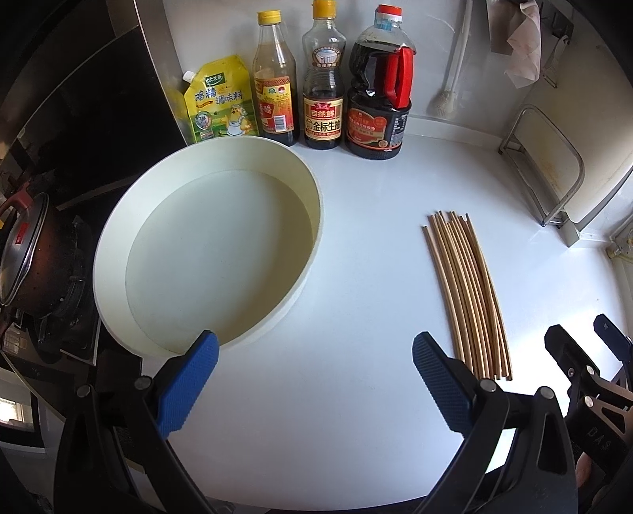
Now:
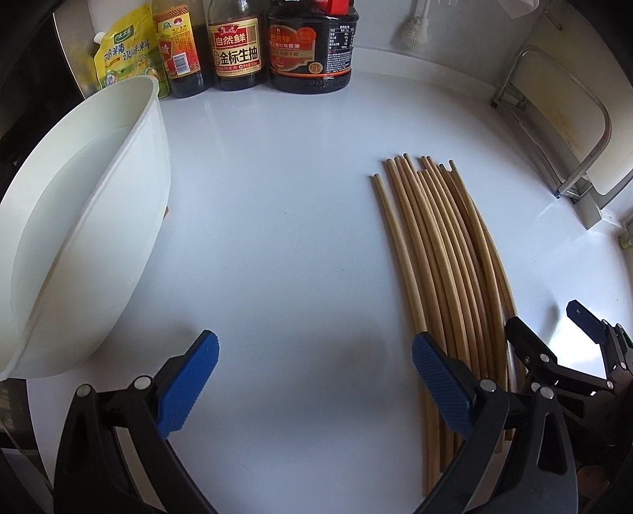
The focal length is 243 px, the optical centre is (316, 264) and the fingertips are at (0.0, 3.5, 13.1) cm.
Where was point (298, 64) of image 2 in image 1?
[372, 140]
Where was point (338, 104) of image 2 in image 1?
[393, 167]
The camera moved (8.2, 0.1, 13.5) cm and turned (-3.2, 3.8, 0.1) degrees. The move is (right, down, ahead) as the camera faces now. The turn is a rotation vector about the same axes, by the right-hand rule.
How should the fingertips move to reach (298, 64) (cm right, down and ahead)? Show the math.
Same point in image 1: (372, 140)
Lens distortion: too large to triangulate
Depth ≈ 18.9 cm
Right of the camera ≈ -1.8 cm
Down from the camera ≈ -21.0 cm
From the fingertips = (right, down, depth) - fingertips = (-1.8, -21.0, 18.9) - (0.0, 3.5, 13.1) = (-1.8, -24.5, 5.8) cm
Between the fingers? no
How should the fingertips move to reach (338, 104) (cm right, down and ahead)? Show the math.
Same point in image 1: (393, 167)
Lens distortion: too large to triangulate
Depth ≈ 21.9 cm
Right of the camera ≈ 2.4 cm
Down from the camera ≈ -17.2 cm
From the fingertips = (right, down, depth) - fingertips = (2.4, -17.2, 21.9) - (0.0, 3.5, 13.1) = (2.4, -20.7, 8.8) cm
Between the fingers? no
